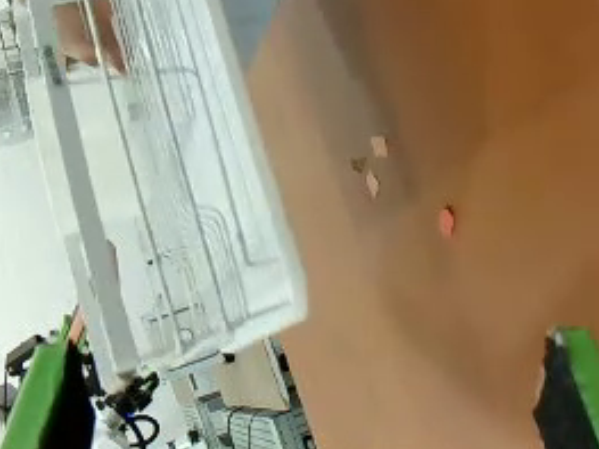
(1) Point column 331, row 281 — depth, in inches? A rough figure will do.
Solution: 42 inches
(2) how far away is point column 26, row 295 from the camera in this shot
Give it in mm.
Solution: 4854 millimeters
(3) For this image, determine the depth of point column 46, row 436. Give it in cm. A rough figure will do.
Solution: 12 centimeters
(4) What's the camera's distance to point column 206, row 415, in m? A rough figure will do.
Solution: 3.09 meters
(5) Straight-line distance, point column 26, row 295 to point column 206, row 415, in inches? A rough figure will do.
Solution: 87 inches
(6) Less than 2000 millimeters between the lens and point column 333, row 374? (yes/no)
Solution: yes
